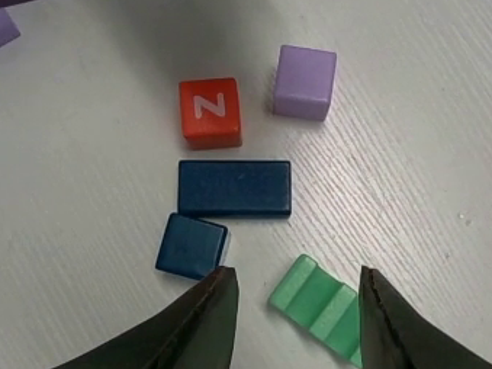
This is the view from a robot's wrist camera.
Should an alarm that triggers when the blue block @ <215, 188> is right of the gripper in the camera view stay silent?
=> yes
If a robot sorting these two by position mixed up its rule and ordered them right-to-left instead of left-to-right, which comes first, the blue block @ <215, 188> or the lilac block @ <306, 71>?
=> the lilac block
